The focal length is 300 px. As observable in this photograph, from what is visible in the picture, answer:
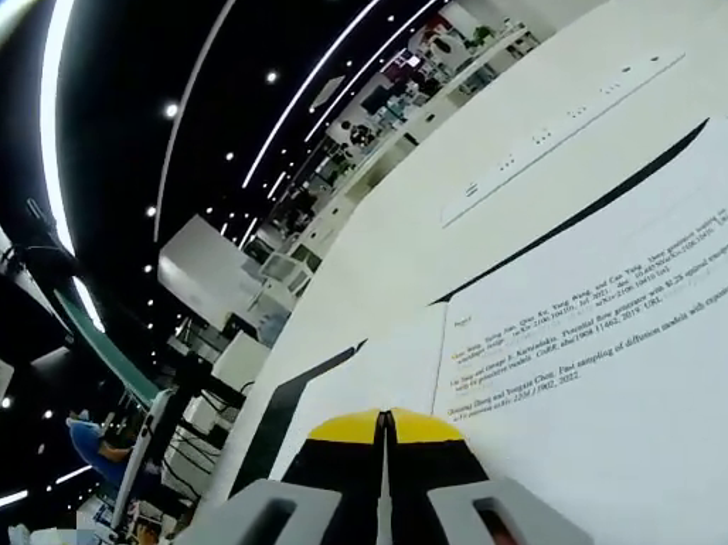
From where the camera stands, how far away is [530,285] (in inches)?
5.14

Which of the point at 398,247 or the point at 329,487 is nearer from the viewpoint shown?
the point at 329,487

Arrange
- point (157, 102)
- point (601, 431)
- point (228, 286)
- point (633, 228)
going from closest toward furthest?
point (601, 431), point (633, 228), point (157, 102), point (228, 286)

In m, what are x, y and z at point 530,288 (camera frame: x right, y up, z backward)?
(0.080, -0.007, -0.129)

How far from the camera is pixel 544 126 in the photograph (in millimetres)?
242

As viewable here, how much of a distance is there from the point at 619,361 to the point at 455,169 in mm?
373

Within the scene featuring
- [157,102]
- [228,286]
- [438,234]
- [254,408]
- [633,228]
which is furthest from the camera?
[228,286]

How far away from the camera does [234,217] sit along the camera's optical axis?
534.3 cm

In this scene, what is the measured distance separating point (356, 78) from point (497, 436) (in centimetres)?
670.9

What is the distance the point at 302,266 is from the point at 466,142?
2.766m

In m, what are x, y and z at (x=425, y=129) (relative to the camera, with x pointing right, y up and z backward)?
(0.430, 1.030, -1.946)

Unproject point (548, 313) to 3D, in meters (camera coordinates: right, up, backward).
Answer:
(0.079, -0.017, -0.110)

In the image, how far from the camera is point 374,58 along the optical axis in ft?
17.616

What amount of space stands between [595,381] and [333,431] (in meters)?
0.089

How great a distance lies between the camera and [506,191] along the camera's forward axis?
227 mm

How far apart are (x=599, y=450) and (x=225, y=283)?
4598 mm

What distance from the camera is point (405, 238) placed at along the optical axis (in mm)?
366

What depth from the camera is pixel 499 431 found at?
9.3 centimetres

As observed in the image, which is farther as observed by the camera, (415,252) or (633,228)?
(415,252)

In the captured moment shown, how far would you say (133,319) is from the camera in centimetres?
45.9

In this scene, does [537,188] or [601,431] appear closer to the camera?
[601,431]

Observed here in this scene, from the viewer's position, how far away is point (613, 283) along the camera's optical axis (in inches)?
3.41

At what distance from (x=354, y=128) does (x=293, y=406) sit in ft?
19.166
